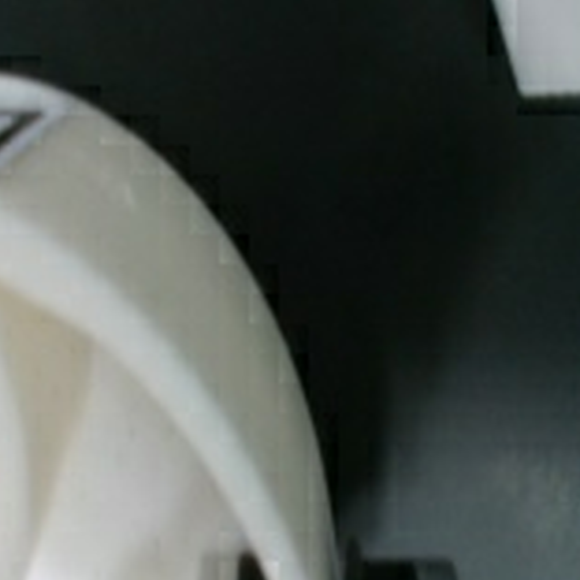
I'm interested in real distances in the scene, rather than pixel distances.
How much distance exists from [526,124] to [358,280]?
2.7 centimetres

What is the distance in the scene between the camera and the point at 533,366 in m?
0.091

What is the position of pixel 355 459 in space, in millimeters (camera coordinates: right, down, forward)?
(10, 15, 92)

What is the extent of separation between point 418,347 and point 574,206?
25 millimetres

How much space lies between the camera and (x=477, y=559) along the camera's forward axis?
0.096 m

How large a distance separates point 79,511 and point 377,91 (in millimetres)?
54

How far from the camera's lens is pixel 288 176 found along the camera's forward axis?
0.278 ft

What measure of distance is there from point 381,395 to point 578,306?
1.20 inches

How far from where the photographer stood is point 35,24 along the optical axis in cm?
8.0

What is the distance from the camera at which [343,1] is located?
3.18 inches

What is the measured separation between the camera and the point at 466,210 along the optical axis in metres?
0.087

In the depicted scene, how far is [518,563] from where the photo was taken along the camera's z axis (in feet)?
0.317

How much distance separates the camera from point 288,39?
81 mm

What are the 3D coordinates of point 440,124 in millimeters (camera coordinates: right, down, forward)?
(22, -13, 84)

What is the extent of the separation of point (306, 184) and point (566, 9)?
35 mm

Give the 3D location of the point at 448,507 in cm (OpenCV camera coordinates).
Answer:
(2.5, 2.0, 9.4)

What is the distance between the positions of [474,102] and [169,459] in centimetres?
5.2

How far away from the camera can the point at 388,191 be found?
0.086m
